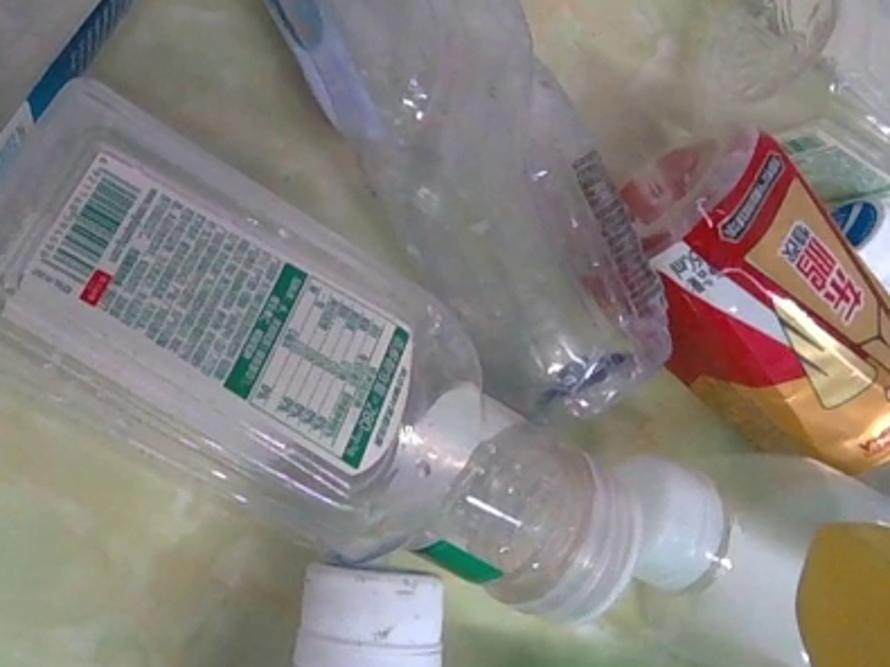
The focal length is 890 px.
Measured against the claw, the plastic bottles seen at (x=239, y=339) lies left.
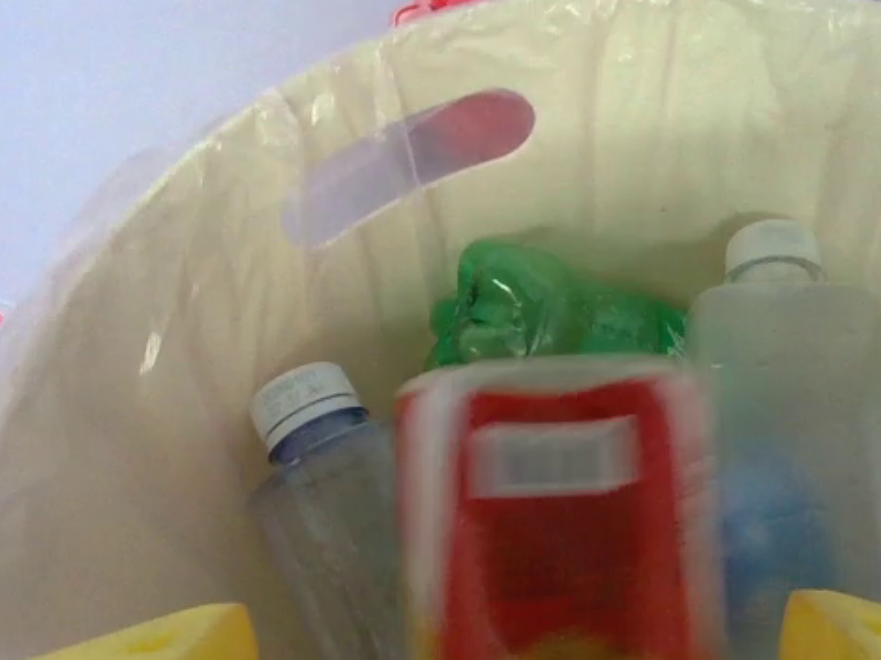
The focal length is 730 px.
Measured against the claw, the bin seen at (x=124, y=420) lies left.
